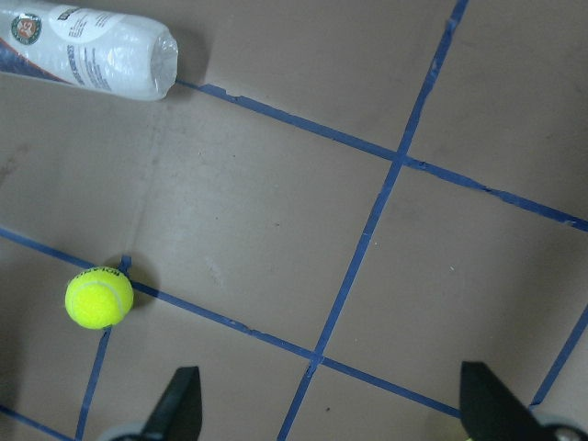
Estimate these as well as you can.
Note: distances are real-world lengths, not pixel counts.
**Question:** how far between the point at column 261, row 233 and the point at column 155, row 366
A rough figure will do. Tell me briefly.
**Answer:** Looks like 217mm.

**Question:** what depth is the point at column 270, row 220 at
A rough figure will do. Tell me briefly.
**Answer:** Close to 460mm.

**Question:** Not the pixel distance, the real one: how far is the point at column 363, row 156 from the point at column 84, row 272? A rough figure will do. Tell me briefly.
**Answer:** Approximately 322mm.

**Question:** How far do you reckon the point at column 320, row 144 is from the point at column 270, row 220? A rough figure will do. Tell me briefly.
**Answer:** About 97mm, straight-line.

**Question:** Along the viewing direction, how far away is the point at column 363, row 156? A rough figure will do. Tell me briefly.
**Answer:** Maybe 432mm.

